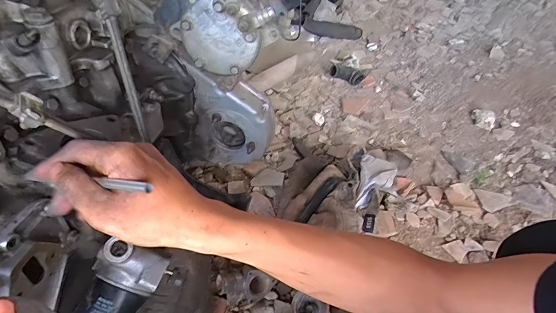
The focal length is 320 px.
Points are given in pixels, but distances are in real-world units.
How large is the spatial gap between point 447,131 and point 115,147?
97.8cm

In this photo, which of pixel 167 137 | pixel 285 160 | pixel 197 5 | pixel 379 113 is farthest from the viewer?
pixel 379 113

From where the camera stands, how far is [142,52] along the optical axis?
1.686 feet

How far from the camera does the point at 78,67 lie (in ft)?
1.30

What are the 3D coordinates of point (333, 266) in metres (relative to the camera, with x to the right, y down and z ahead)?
(0.050, 0.099, 0.288)

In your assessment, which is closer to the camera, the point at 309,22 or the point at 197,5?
the point at 197,5

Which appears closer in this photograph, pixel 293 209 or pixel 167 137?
pixel 167 137

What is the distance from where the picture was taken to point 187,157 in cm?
65.4

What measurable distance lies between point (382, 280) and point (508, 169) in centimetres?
82.5

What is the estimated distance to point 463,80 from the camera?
3.663 feet

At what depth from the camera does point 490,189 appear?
84.1 centimetres

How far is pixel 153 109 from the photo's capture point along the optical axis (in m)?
0.46

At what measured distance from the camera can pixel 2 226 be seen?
0.949 ft

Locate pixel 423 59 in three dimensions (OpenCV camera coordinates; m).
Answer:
(0.553, -0.368, 1.208)

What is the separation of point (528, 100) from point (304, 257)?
118.6 cm

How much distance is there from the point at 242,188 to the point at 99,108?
0.51 meters

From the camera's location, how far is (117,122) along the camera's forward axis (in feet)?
1.29

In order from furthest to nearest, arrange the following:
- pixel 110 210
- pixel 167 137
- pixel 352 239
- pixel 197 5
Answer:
pixel 167 137
pixel 197 5
pixel 352 239
pixel 110 210

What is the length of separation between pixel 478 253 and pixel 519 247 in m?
0.51

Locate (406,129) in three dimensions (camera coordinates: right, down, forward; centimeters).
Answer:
(40.1, -8.5, 99.1)

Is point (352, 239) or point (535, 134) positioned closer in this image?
point (352, 239)

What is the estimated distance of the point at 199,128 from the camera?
0.62 metres

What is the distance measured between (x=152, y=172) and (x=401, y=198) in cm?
69.2
